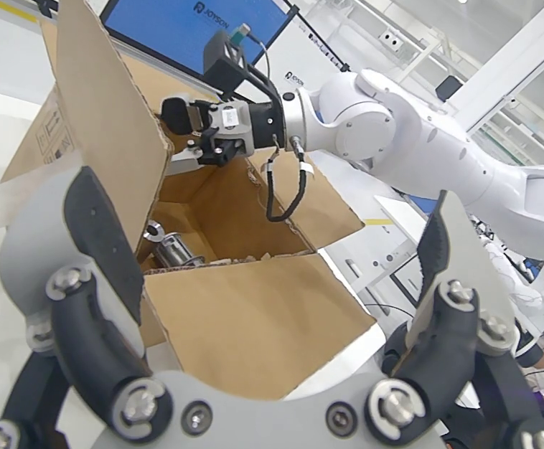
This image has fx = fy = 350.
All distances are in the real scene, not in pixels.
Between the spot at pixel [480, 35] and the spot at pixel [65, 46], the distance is 7.529 m.
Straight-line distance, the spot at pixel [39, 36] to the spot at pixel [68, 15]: 2.138 m.
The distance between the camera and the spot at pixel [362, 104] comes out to 0.375 m.
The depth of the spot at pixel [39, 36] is 1.787 m.
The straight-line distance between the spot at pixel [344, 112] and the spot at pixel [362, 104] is 0.021 m.
